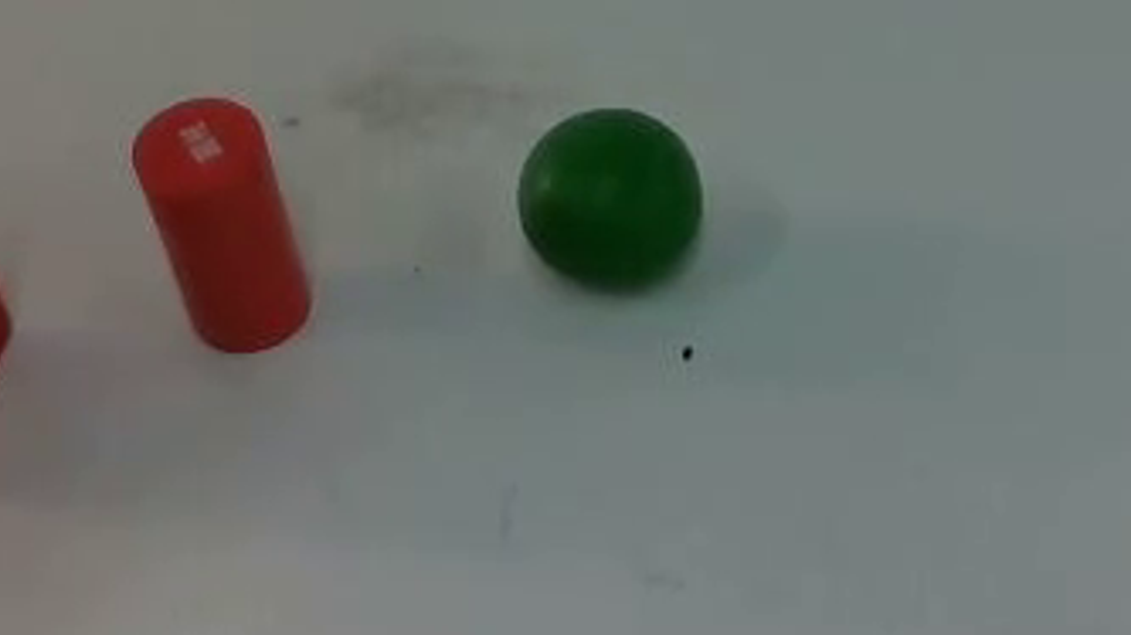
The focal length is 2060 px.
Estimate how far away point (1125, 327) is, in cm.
50.1
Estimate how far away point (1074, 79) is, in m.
0.56
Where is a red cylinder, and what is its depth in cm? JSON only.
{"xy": [222, 225], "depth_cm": 46.6}
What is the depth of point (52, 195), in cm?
53.5
